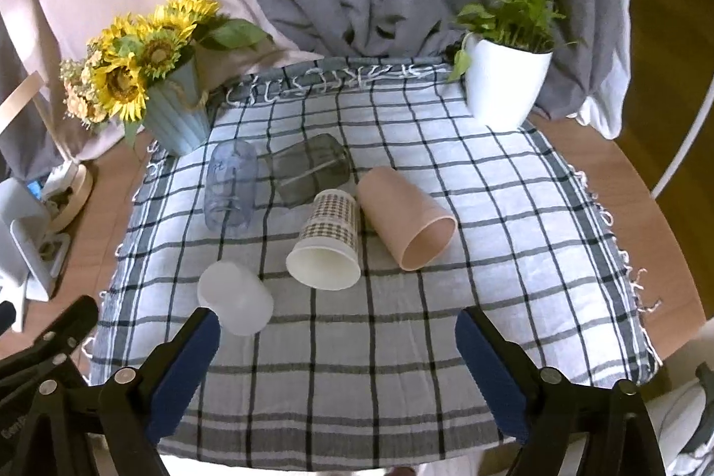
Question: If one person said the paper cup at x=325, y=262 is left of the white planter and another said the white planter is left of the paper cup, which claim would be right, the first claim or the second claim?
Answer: The first claim.

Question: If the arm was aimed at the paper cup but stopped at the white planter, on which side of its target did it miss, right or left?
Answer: Right.

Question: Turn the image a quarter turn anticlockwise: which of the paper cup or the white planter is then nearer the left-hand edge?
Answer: The white planter.

